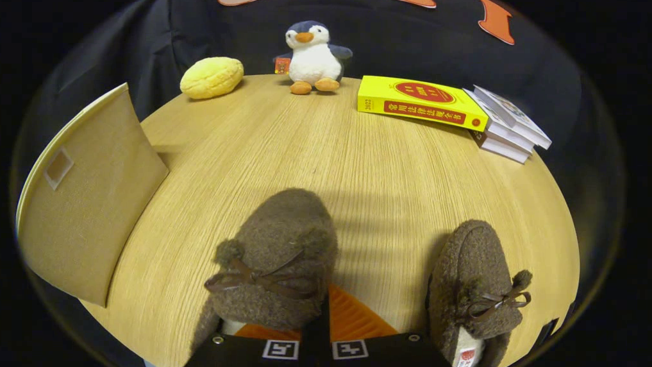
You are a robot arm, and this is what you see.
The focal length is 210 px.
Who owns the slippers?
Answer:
The photo can't show that.
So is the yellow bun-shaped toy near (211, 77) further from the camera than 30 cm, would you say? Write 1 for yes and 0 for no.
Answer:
1
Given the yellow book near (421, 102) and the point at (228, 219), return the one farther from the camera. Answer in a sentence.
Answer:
Of the yellow book near (421, 102) and the point at (228, 219), the one with the larger depth is the yellow book near (421, 102).
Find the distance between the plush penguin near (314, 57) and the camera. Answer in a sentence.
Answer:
The distance between the lens and the plush penguin near (314, 57) is 40.3 cm.
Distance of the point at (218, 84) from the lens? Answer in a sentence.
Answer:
The estimated depth of the point at (218, 84) from the camera is 42.2 cm.
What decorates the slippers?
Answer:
They have brown bows and small fuzzy pom-poms.
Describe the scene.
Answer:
A wide-angle view shows a wooden tabletop in front of black fabric. A plush penguin, a yellow oval object and some books sit along the far side, with a curved tan panel on the left. Two fuzzy brown slippers are in the foreground near the gripper.
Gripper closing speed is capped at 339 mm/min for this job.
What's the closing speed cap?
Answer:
The closing speed is capped at 339 mm/min.
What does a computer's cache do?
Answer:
It keeps frequently used data close at hand so it can be accessed faster.
